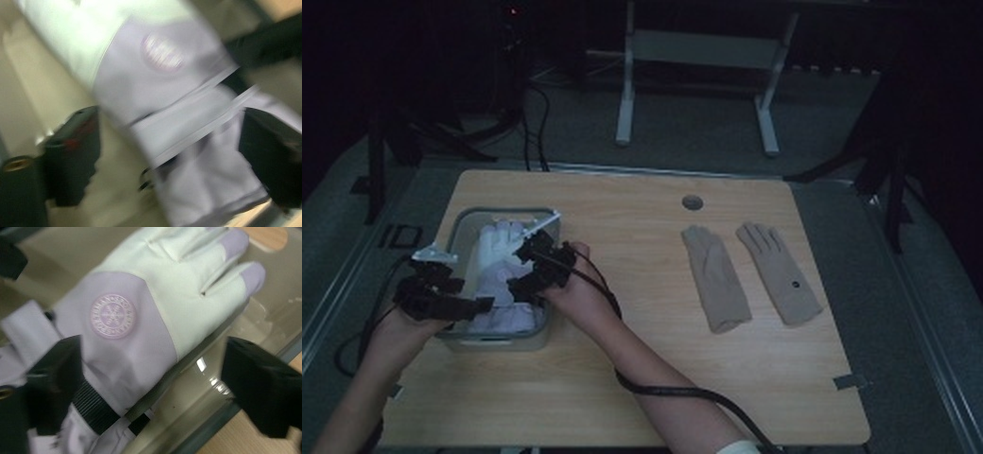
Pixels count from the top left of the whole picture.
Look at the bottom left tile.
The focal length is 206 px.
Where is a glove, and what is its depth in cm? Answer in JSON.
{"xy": [130, 321], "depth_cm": 13.2}
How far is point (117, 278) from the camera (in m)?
0.140
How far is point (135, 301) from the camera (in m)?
0.135
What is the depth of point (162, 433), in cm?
17.1
